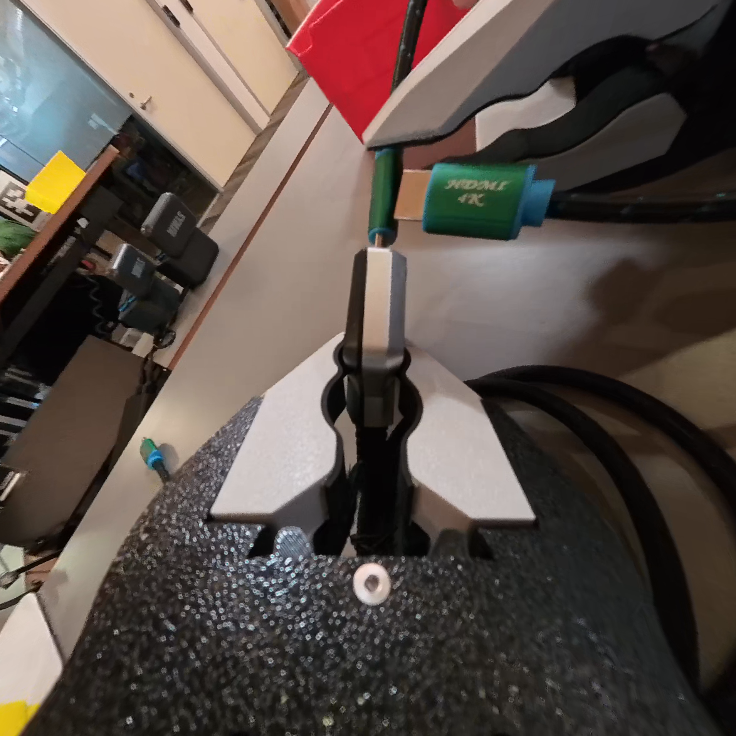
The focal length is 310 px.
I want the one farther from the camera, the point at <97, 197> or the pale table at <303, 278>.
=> Probably the point at <97, 197>.
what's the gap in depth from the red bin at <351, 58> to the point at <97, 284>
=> Just about 39.2 in.
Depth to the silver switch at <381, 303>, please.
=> The camera is 3.6 in from the silver switch at <381, 303>.
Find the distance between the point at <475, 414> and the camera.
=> The camera is 3.5 in from the point at <475, 414>.
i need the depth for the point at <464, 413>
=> Roughly 3.5 in from the viewpoint.
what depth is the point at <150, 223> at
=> Looks like 14.4 in.
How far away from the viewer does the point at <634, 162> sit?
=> I'd say 4.5 in.
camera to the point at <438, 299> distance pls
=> It's 7.5 in away.
